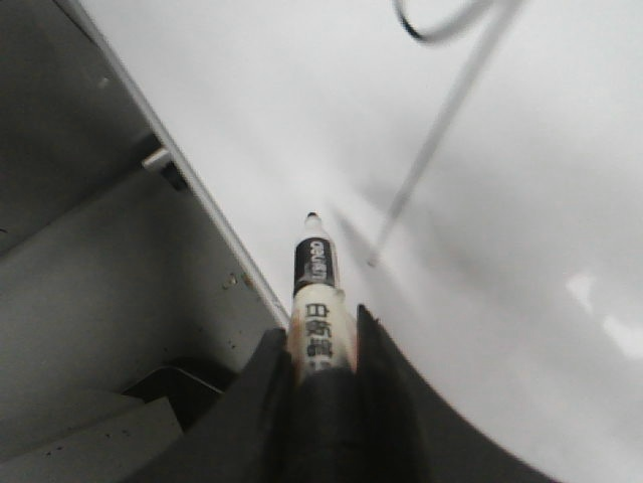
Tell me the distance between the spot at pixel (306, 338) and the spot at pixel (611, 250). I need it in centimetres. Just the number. 9.5
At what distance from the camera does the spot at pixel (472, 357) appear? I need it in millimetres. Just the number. 201
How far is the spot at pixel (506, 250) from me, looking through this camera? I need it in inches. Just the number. 6.7
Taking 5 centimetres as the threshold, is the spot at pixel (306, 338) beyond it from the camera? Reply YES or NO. YES
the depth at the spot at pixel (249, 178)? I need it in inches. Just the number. 12.1
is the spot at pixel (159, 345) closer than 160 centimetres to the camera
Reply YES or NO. YES
